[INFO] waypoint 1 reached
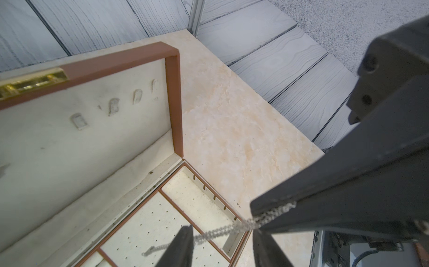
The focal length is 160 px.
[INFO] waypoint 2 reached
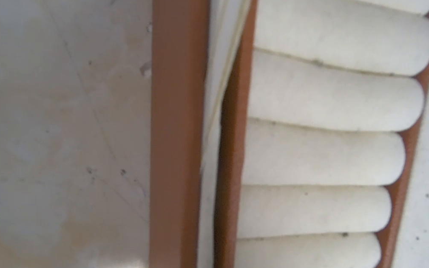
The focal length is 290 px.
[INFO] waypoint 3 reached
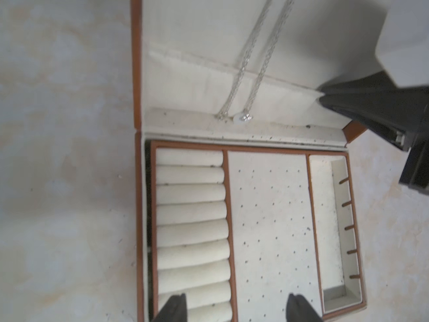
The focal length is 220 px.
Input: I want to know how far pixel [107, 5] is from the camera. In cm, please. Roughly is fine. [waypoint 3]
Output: about 24 centimeters
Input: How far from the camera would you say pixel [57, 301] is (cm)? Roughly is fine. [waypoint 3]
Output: about 18 centimeters
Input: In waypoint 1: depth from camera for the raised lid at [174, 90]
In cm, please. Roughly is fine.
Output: about 19 centimeters
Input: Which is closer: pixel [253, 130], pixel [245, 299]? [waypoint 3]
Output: pixel [245, 299]
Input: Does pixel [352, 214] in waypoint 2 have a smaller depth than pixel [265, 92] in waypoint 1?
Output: yes
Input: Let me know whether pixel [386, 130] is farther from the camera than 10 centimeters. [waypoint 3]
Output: yes
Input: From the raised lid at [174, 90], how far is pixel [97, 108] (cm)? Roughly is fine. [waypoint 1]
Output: about 8 centimeters
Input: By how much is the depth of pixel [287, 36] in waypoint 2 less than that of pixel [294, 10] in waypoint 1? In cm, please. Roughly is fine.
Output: 41 centimeters
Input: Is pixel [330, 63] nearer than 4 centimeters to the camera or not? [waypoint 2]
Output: no
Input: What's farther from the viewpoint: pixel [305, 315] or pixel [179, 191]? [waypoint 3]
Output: pixel [179, 191]
